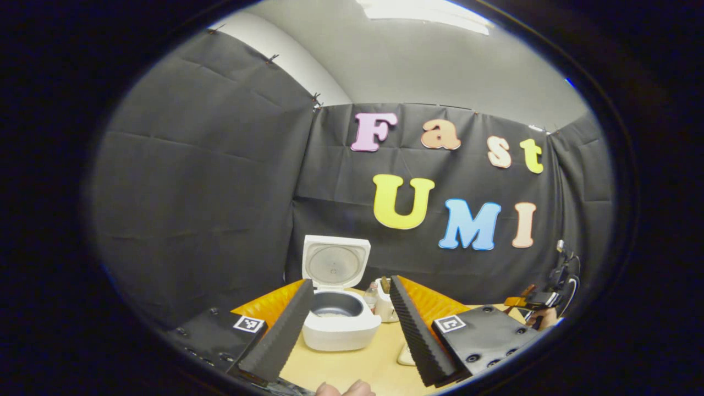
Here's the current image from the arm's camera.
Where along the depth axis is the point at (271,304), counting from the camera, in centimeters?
9.0 centimeters.
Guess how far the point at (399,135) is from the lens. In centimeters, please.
Depth: 105.7 centimeters.
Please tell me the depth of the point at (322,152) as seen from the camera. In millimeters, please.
Around 1206 millimeters.
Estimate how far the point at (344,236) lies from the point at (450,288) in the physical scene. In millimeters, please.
roughly 789 millimeters
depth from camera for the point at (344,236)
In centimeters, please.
Its depth is about 107.0 centimeters.
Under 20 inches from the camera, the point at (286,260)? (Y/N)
N
